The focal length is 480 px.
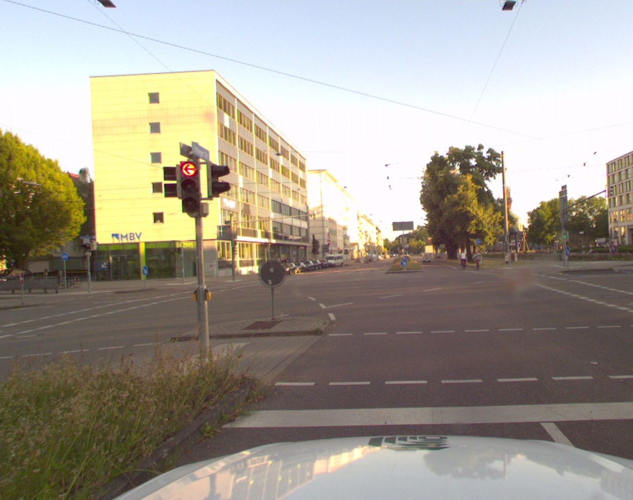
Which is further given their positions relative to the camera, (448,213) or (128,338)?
(448,213)

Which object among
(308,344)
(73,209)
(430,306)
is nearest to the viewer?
(308,344)

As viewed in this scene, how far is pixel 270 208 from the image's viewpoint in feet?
251

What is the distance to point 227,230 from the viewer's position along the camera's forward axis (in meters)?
48.8

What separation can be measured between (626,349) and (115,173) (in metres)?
58.9

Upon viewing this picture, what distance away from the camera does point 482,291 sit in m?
17.7

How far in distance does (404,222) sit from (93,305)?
2963cm

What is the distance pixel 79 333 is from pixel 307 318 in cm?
617

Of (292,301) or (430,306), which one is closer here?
(430,306)

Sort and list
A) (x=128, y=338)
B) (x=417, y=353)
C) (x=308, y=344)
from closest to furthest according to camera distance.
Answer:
(x=417, y=353) → (x=308, y=344) → (x=128, y=338)

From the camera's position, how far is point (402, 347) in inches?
321

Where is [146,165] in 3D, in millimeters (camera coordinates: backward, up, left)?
(-57844, 9221, 18037)

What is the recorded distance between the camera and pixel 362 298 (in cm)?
1738

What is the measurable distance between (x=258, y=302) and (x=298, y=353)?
415 inches

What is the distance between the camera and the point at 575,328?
8.95 meters

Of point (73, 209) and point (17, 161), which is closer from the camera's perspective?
point (17, 161)

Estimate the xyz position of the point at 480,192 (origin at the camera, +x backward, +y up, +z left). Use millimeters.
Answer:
(-65002, 7959, -23504)

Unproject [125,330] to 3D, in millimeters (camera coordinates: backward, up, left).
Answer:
(-13573, -2057, 4746)

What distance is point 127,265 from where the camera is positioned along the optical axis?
192 feet

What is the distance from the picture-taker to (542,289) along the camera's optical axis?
17161mm

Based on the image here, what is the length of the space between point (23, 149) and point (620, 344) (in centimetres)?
5984

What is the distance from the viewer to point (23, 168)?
54.9 m

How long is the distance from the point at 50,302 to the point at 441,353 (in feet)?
81.4
